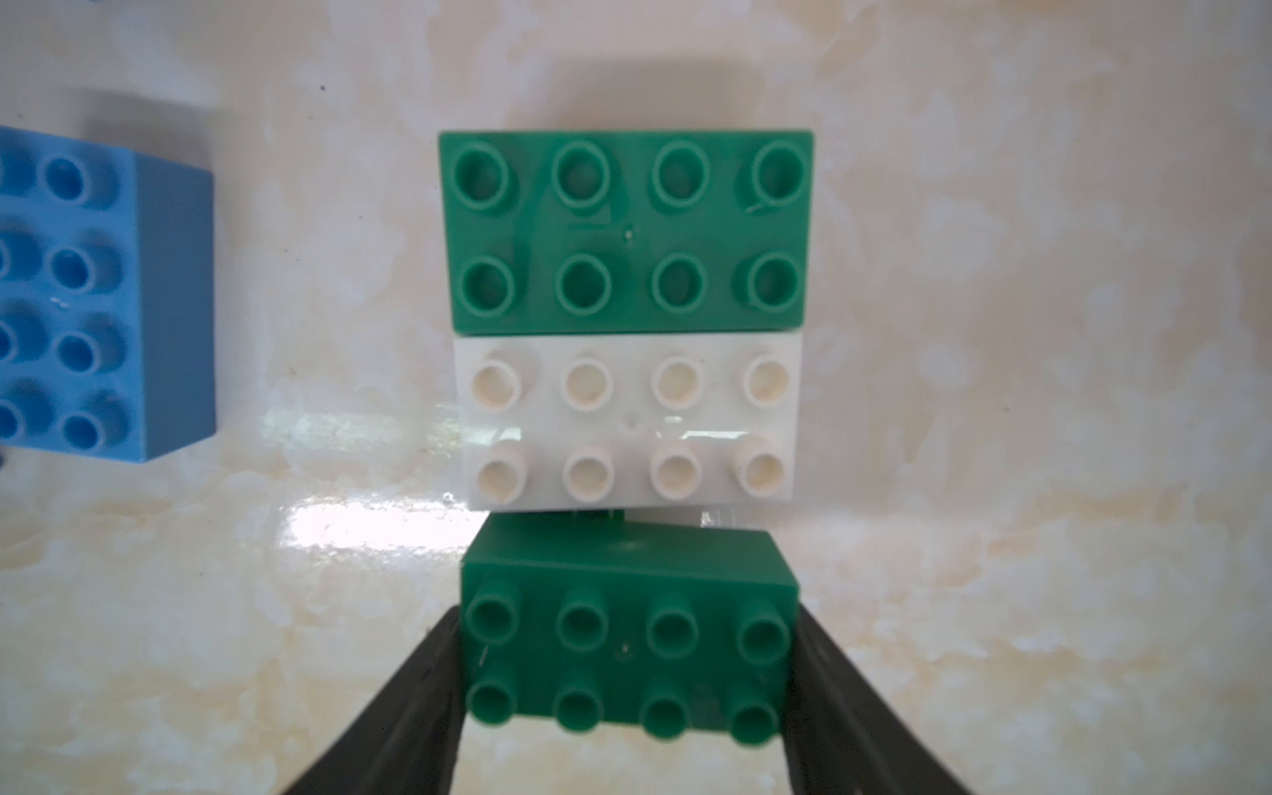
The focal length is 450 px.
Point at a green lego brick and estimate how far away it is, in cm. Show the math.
Position in the image: (611, 233)
Edge pixels: (446, 233), (807, 231)
Span in pixels = sqrt((807 - 446)^2 + (233 - 231)^2) = 361 px
True span ≈ 6.2 cm
Depth = focal length * true span / span in pixels = 450 * 6.2 / 361 = 7.7 cm
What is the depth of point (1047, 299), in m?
0.123
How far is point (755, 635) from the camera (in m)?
0.083
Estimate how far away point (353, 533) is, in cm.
12.7
